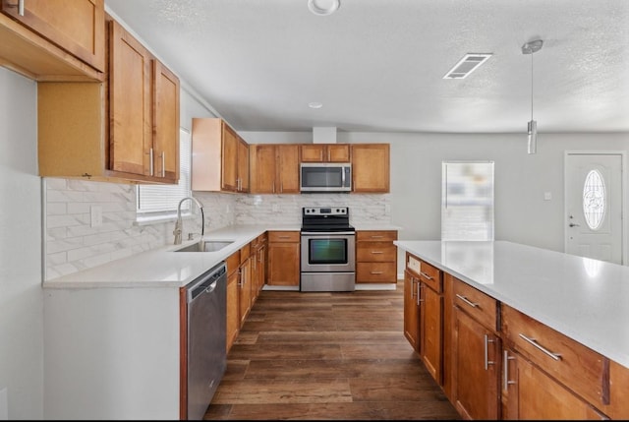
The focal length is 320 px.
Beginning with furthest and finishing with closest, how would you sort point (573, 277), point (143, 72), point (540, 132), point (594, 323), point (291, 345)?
point (540, 132)
point (291, 345)
point (143, 72)
point (573, 277)
point (594, 323)

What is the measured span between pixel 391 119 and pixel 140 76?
10.7 ft

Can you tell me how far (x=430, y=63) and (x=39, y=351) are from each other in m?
3.06

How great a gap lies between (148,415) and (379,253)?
4173 mm

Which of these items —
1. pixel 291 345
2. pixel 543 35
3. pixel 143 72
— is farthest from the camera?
pixel 291 345

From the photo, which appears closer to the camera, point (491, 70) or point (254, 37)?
point (254, 37)

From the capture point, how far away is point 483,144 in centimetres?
513

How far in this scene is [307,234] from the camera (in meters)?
4.31

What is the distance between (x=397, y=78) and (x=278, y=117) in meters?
1.82

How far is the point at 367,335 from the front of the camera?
2895mm

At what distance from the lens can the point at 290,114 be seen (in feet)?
13.4

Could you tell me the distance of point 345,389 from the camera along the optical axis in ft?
6.86

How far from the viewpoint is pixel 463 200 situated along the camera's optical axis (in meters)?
5.10

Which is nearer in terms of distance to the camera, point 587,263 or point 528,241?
point 587,263

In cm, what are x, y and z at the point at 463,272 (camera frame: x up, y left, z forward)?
(-31, -75, 163)

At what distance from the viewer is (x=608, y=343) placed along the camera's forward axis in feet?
2.87

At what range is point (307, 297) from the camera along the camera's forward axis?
4074 mm

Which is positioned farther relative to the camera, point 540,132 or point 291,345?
point 540,132

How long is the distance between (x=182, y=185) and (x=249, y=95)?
115 cm

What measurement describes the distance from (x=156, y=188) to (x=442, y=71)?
2576 millimetres

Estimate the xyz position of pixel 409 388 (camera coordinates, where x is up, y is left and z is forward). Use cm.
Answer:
(-116, -62, 211)

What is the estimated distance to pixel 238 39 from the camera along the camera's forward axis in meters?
2.20

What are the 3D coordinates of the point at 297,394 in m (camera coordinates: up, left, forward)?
(-1.15, 0.11, 2.02)
